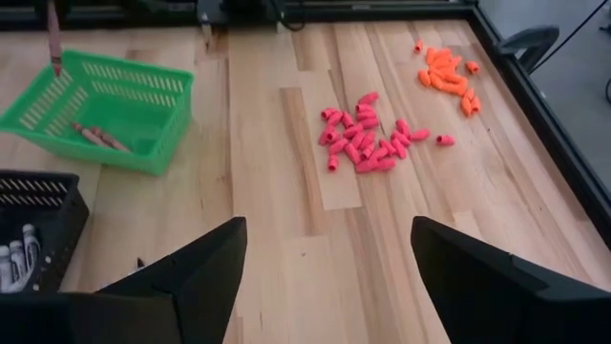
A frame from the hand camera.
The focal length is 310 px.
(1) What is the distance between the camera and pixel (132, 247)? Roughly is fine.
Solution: 0.29m
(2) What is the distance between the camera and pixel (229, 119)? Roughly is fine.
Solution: 0.37m
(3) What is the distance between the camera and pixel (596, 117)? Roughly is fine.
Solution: 1.64m
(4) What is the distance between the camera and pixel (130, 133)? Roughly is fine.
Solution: 0.35m
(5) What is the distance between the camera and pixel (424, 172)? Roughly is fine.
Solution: 0.36m
